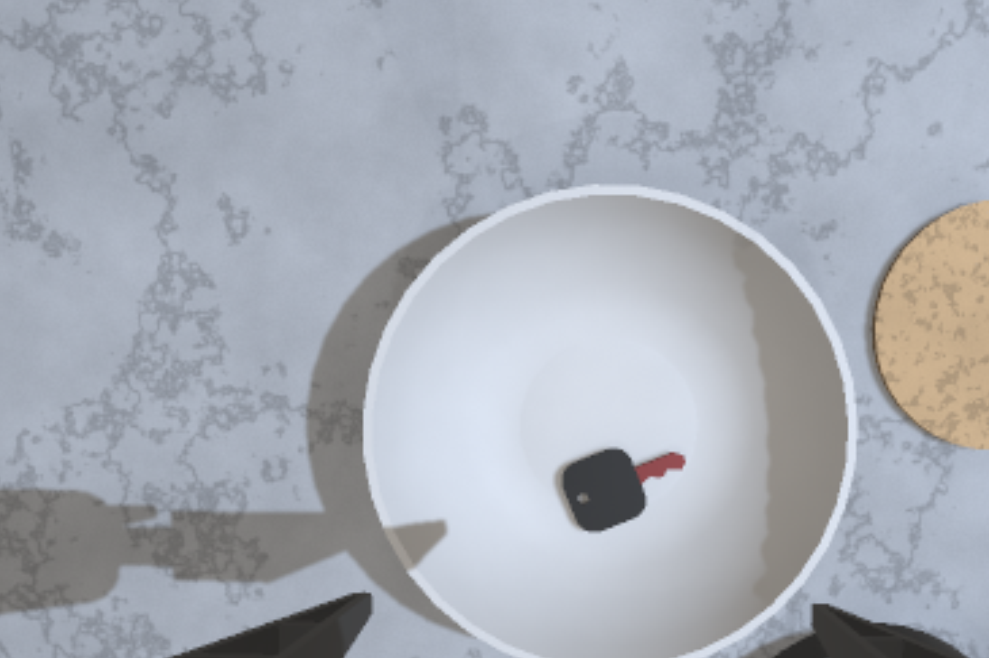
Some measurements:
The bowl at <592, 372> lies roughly 157 millimetres from the fingertips.
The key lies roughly 148 millimetres from the fingertips.
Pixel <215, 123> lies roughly 243 millimetres from the fingertips.
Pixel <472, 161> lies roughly 199 millimetres from the fingertips.
